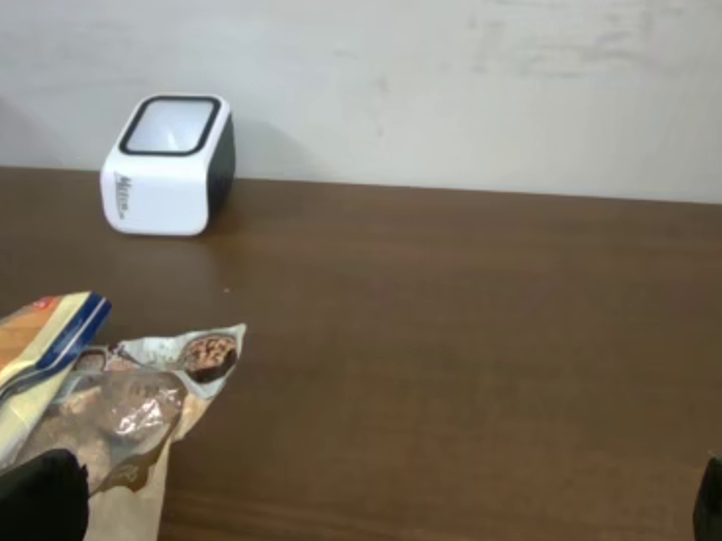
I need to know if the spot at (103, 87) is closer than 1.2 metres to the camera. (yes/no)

Yes

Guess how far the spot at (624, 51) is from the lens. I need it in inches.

21.1 inches

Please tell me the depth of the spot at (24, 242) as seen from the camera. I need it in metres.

0.543 metres

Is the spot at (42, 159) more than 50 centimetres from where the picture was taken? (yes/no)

Yes

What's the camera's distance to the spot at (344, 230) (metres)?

0.551 metres

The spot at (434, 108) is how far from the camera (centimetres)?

59.2 centimetres

